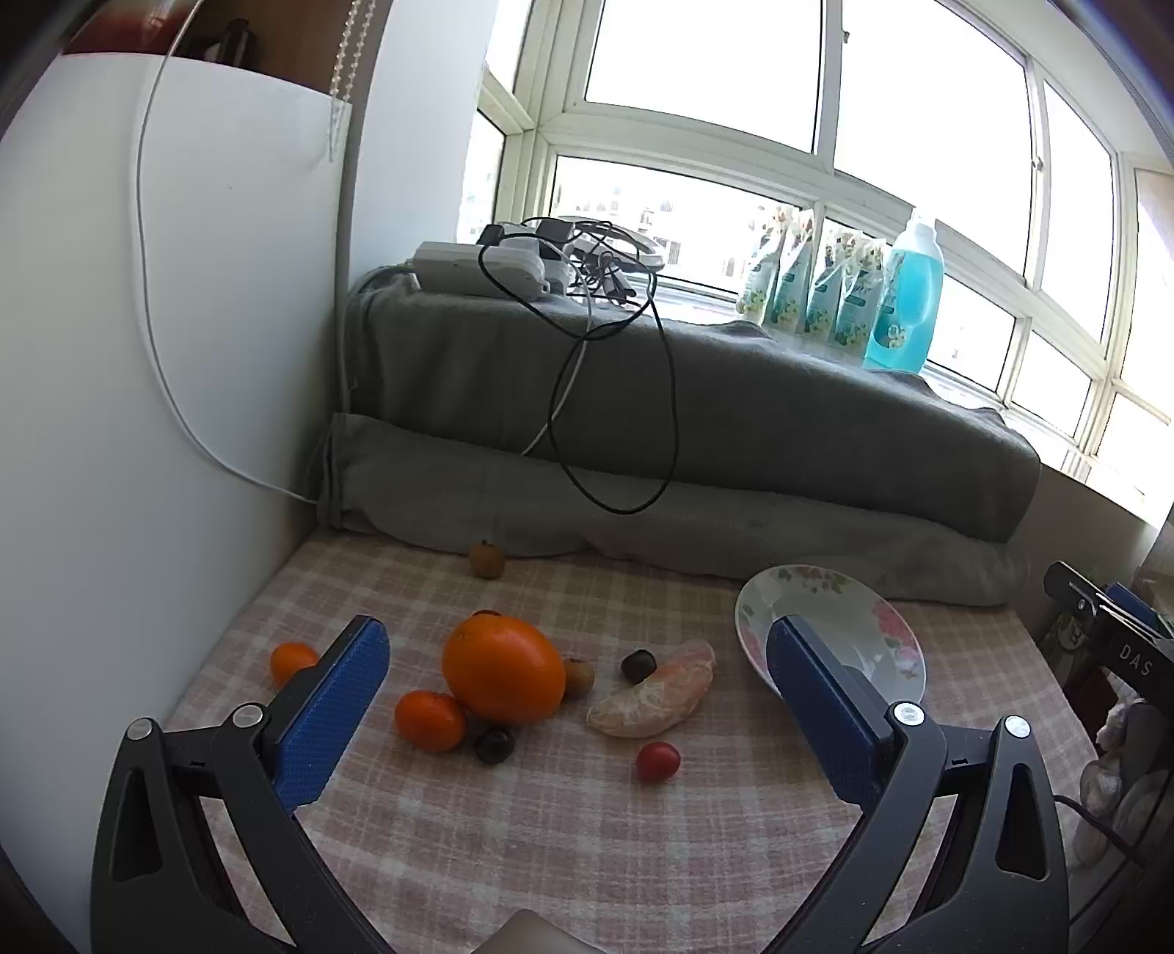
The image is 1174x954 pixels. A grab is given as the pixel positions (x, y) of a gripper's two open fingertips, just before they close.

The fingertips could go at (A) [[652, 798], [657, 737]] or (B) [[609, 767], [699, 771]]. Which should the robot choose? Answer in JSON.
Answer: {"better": "B", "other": "blocked"}

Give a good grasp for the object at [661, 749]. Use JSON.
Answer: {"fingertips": [[621, 747], [688, 784]]}

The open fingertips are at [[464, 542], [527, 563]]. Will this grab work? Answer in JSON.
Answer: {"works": false, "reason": "misses"}

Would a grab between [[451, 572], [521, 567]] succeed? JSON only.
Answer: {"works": true}

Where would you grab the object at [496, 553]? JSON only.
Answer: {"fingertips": [[450, 567], [522, 567]]}

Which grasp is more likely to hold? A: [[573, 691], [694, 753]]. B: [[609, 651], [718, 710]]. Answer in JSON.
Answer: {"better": "B", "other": "slips"}

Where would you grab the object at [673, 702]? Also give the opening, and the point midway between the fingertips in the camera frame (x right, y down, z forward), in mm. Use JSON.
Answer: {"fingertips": [[604, 660], [715, 711]], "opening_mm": 85, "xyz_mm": [54, 133, 279]}

